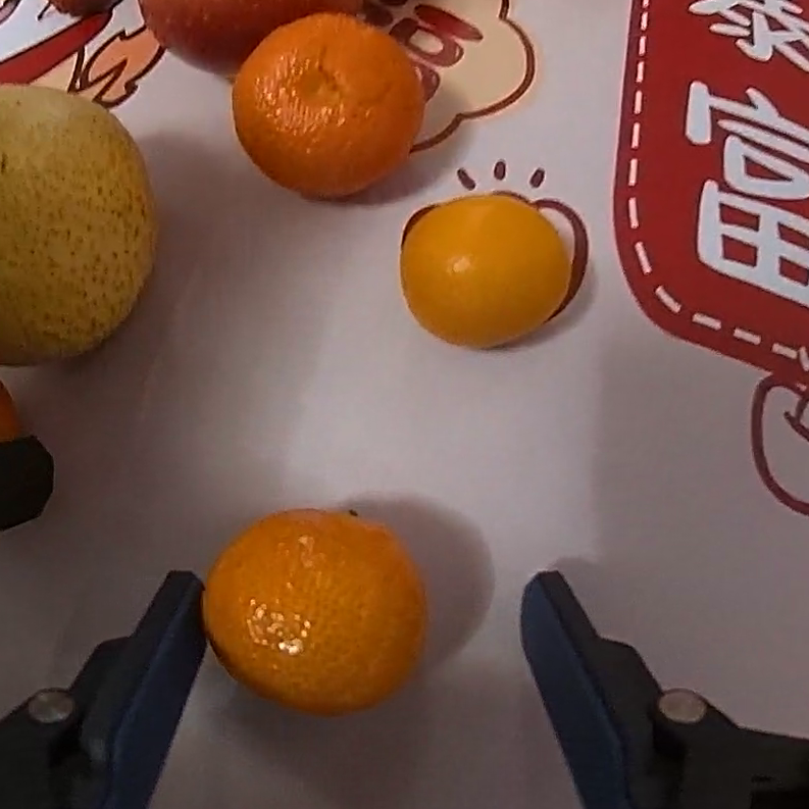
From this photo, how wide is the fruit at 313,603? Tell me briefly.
I'd say 39 millimetres.

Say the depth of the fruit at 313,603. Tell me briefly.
The camera is 96 millimetres from the fruit at 313,603.

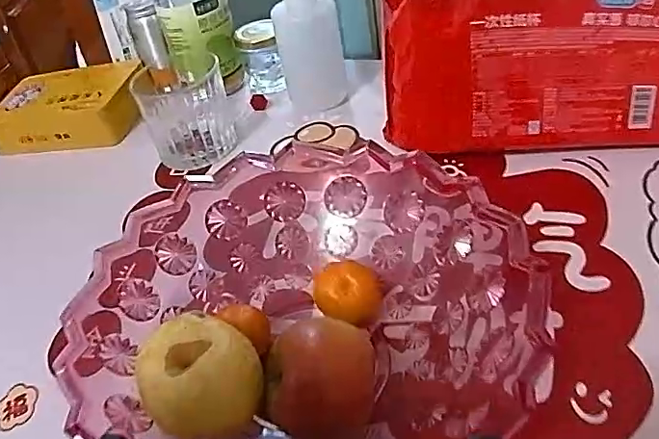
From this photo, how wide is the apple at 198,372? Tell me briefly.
I'd say 66 millimetres.

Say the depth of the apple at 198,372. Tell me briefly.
The camera is 291 millimetres from the apple at 198,372.

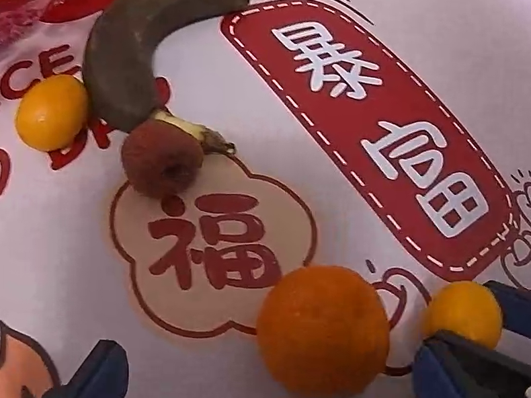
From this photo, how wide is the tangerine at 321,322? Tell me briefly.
I'd say 41 millimetres.

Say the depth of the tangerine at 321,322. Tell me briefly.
The camera is 116 millimetres from the tangerine at 321,322.

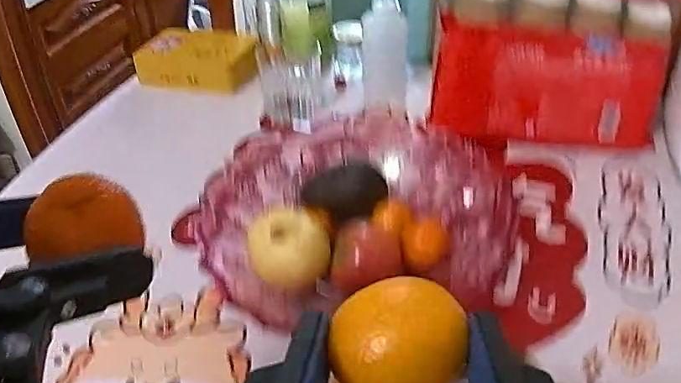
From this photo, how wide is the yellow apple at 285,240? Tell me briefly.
I'd say 68 millimetres.

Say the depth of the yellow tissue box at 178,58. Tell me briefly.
The camera is 679 millimetres from the yellow tissue box at 178,58.

